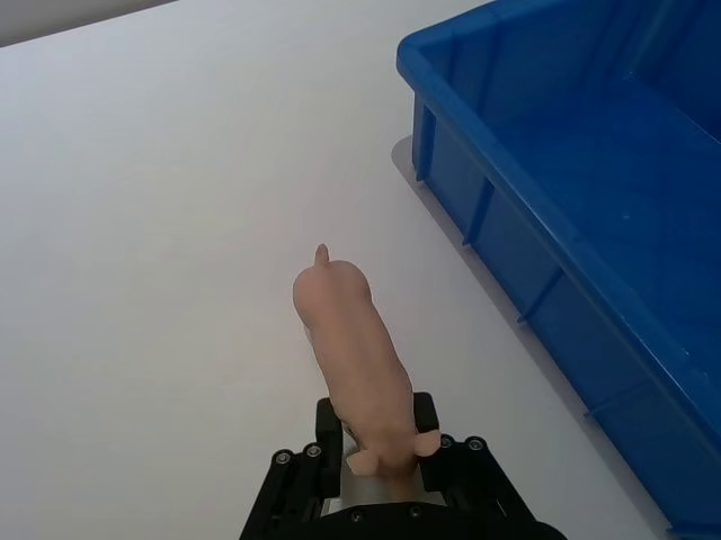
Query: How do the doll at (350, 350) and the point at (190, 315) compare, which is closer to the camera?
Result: Of the doll at (350, 350) and the point at (190, 315), the camera is closer to the doll at (350, 350).
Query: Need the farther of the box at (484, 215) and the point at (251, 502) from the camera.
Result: Of the two, the box at (484, 215) and the point at (251, 502), the farther is the box at (484, 215).
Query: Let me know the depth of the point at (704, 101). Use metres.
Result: The point at (704, 101) is at a depth of 0.243 m.
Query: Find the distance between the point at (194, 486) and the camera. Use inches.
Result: The point at (194, 486) appears at a camera distance of 6.7 in.
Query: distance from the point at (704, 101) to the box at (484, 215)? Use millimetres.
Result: The box at (484, 215) lies at a distance from the point at (704, 101) of about 161 mm.
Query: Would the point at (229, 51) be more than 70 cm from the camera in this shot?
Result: no
